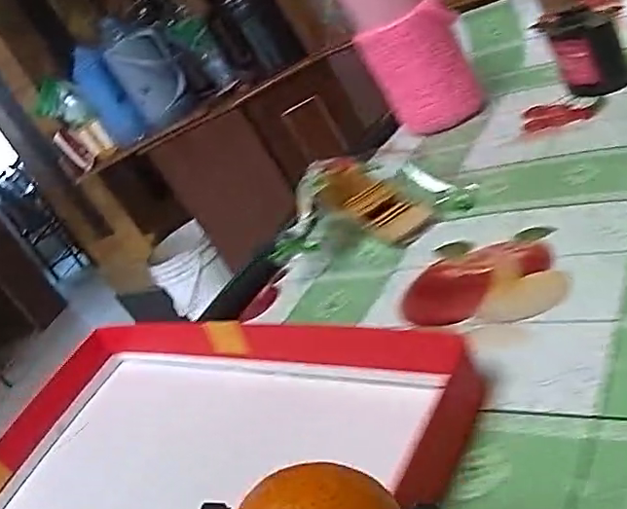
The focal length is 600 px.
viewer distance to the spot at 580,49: 15.3 in
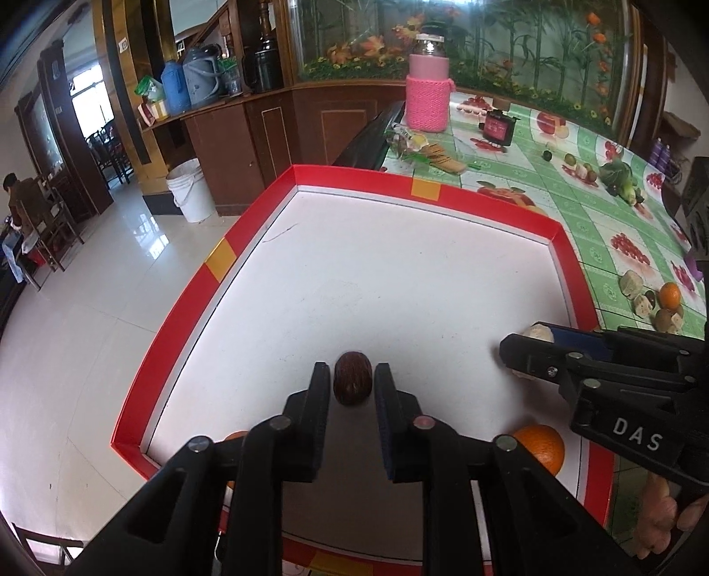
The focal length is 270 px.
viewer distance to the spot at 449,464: 2.3 in
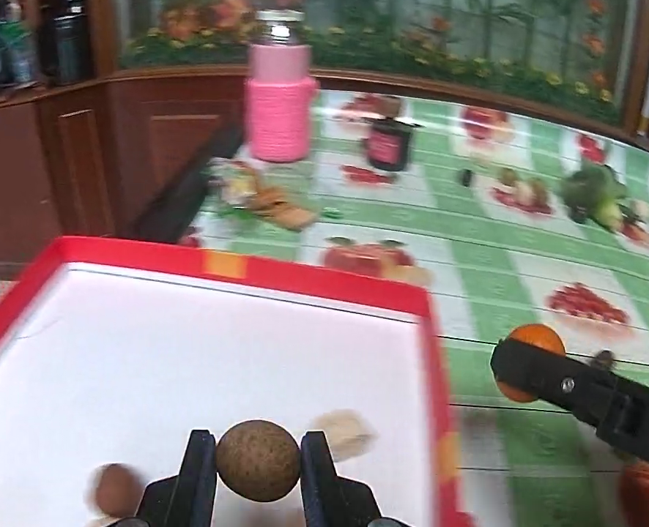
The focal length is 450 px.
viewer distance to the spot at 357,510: 3.2 in
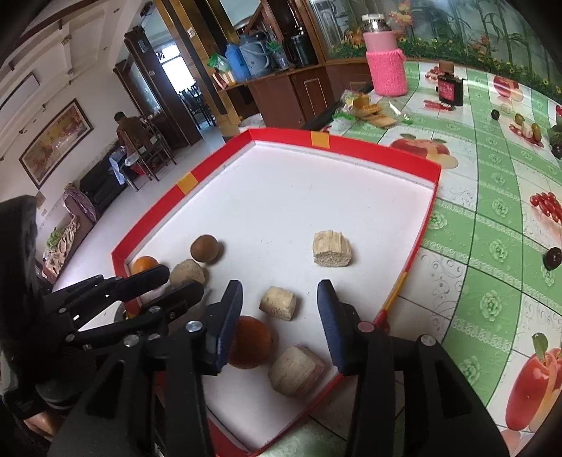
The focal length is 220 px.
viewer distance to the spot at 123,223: 88.3 in
